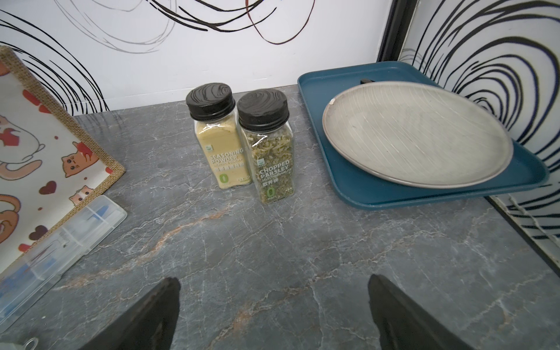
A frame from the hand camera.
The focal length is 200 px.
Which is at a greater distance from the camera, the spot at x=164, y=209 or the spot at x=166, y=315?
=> the spot at x=164, y=209
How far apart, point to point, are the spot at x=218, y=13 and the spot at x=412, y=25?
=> 14.0 inches
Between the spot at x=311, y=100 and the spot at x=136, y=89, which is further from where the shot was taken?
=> the spot at x=136, y=89
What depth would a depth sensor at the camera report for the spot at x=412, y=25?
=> 14.2 inches
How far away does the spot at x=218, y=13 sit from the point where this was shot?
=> 13.9 inches
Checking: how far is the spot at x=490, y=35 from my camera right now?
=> 9.5 inches
